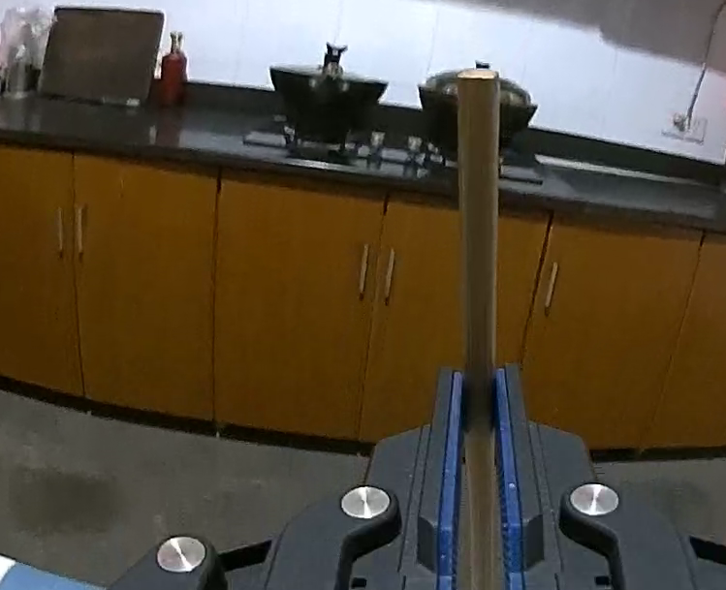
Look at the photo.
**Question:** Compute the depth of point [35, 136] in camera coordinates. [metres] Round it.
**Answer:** approximately 1.28 metres

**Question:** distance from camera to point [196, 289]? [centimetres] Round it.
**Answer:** approximately 141 centimetres

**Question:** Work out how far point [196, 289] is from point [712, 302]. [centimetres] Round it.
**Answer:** approximately 133 centimetres

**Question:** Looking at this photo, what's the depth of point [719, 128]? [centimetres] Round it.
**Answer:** approximately 177 centimetres

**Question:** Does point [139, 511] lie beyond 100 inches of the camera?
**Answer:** no

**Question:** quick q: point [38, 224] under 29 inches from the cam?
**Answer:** no

